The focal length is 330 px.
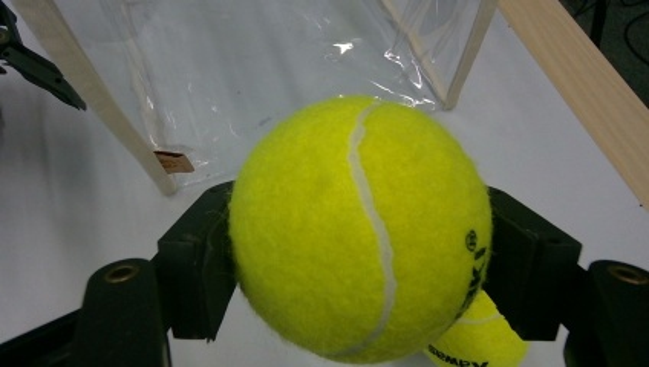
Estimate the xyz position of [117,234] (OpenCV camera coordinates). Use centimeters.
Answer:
(-14.9, 3.7, 23.8)

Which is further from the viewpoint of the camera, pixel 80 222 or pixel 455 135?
pixel 455 135

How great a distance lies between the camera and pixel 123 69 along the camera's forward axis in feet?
0.946

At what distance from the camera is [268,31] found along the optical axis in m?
0.312

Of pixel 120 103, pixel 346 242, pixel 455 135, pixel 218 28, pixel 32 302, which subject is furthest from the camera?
pixel 218 28

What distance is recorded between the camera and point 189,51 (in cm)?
29.9

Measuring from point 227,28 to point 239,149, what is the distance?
0.128 metres

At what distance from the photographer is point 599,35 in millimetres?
1173

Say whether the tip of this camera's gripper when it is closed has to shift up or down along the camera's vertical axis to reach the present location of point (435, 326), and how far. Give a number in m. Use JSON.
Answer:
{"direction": "down", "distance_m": 0.022}

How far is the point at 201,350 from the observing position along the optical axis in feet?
0.704

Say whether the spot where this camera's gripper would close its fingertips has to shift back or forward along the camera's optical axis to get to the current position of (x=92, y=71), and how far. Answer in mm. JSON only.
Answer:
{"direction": "forward", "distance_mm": 24}

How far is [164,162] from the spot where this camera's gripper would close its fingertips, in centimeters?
14.8

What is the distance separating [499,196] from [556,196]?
0.744 ft

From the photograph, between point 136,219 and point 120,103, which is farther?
point 136,219

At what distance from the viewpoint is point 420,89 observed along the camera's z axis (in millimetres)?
296

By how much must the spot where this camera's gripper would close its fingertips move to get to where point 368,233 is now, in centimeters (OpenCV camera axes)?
(-0.1, 0.3, -5.1)

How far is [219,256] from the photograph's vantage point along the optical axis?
0.075m

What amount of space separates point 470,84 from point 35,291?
37.4cm

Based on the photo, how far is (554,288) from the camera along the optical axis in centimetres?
6.9

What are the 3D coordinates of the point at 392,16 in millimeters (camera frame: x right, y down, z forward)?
(67, -164, 325)

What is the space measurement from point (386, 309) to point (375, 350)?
0.038 ft

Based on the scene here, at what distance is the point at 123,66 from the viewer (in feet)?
0.948

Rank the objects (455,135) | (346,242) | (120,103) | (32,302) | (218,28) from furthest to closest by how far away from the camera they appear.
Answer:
(218,28), (455,135), (32,302), (120,103), (346,242)

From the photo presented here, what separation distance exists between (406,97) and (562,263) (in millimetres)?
244

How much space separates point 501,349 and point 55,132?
0.343 metres

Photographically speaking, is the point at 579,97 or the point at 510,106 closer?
the point at 510,106

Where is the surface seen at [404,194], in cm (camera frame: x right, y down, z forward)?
(1.5, 0.2, 6.4)
